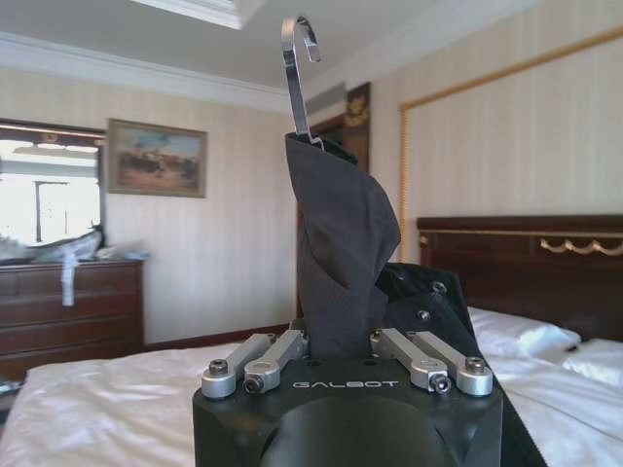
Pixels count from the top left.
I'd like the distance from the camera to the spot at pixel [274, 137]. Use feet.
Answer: 12.9 ft
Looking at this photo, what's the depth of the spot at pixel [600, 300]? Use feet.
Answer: 5.5 ft
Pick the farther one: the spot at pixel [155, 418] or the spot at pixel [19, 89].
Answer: the spot at pixel [19, 89]
